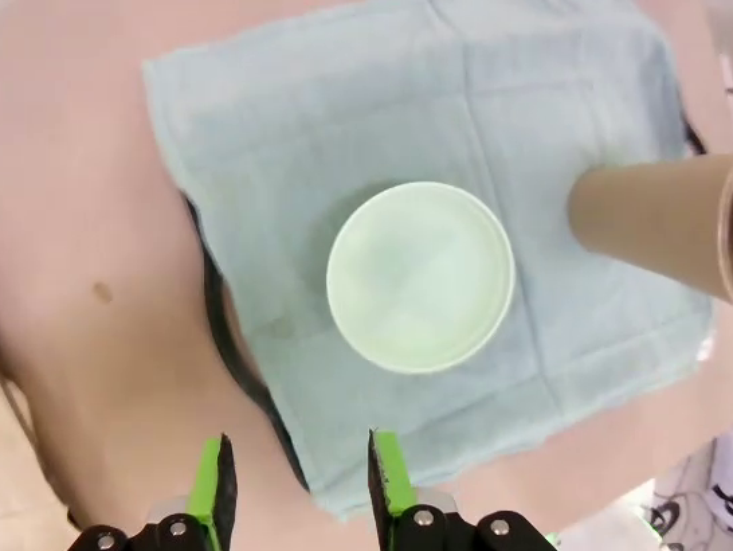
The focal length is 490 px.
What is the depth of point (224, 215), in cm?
29.3
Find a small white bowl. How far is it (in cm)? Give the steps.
Position in the image: (422, 270)
Edges: (420, 182), (420, 372)
Span in the image = 372 - 182 = 190 px
True span ≈ 11.4 cm
Depth = focal length · true span / span in the image = 490 · 11.4 / 190 = 29.4 cm
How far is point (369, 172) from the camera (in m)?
0.31
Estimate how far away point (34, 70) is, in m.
0.26
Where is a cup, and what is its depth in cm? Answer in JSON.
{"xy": [693, 219], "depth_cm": 20.1}
